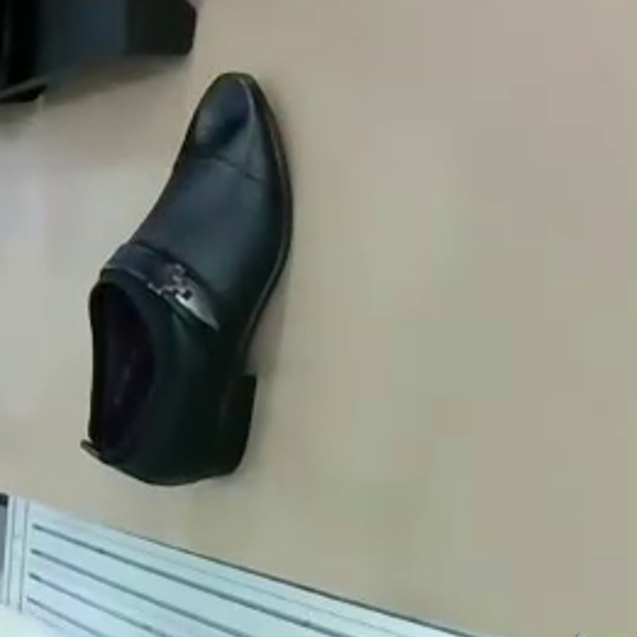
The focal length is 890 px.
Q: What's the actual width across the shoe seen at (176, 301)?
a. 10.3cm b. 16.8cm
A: a.
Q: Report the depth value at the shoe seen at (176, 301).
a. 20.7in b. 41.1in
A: a.
